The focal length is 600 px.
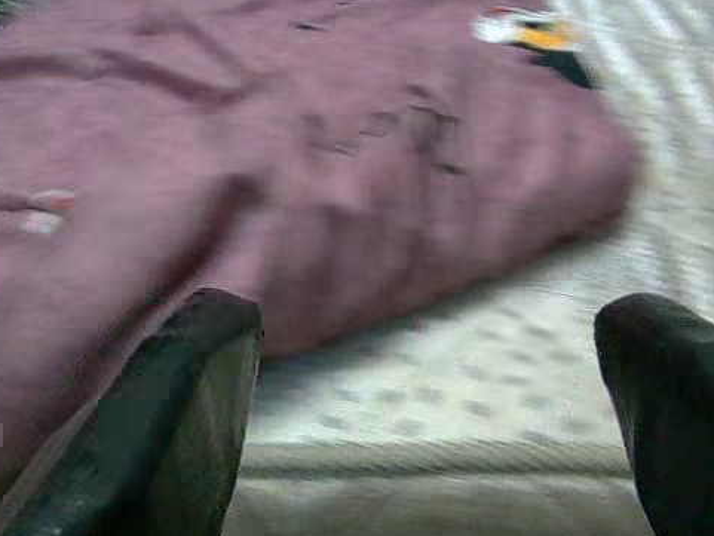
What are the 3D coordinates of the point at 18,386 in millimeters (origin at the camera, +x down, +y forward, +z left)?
(36, 189, 104)

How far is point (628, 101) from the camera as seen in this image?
396 millimetres

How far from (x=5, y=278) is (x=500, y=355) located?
0.18m

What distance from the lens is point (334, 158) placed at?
9.42 inches

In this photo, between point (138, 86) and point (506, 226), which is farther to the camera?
point (138, 86)

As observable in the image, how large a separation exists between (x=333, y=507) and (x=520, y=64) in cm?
29.9

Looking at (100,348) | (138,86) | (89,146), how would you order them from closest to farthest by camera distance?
(100,348) → (89,146) → (138,86)

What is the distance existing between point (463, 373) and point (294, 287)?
79mm

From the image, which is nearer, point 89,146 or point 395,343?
point 395,343

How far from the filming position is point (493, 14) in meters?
0.46

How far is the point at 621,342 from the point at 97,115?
36.5 centimetres

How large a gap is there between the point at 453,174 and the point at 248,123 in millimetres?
88

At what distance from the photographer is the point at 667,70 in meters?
0.42

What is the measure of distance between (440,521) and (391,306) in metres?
0.08

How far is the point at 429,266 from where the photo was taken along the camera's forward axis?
0.820 ft

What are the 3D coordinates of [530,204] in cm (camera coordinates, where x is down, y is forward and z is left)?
(-2.8, 26.1, -7.6)

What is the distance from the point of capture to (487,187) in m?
0.26

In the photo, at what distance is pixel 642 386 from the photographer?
0.08 metres

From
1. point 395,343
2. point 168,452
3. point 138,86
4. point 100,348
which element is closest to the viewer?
point 168,452

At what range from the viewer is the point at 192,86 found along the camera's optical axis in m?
0.40

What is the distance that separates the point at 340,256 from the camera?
225mm

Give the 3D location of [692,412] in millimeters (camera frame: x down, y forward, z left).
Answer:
(17, 69, -39)

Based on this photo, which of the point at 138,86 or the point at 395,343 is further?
the point at 138,86
